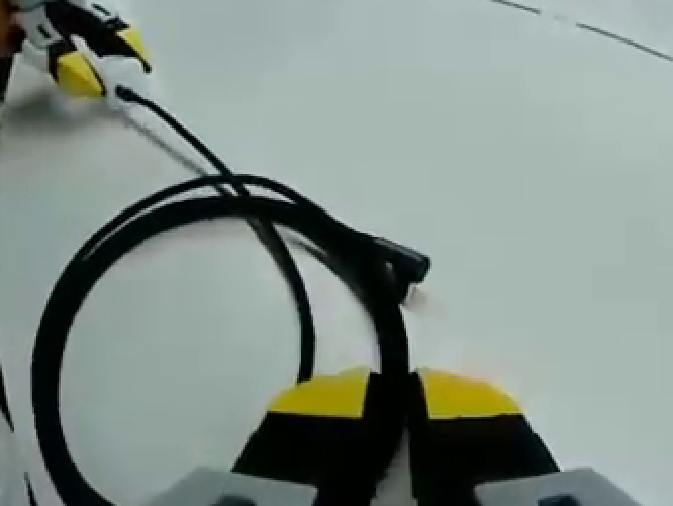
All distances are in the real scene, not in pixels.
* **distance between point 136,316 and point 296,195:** 3.5 inches
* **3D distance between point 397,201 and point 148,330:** 4.8 inches
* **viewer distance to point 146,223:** 7.5 inches
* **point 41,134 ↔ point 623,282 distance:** 15.9 inches
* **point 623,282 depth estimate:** 5.7 inches
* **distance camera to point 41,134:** 11.2 inches
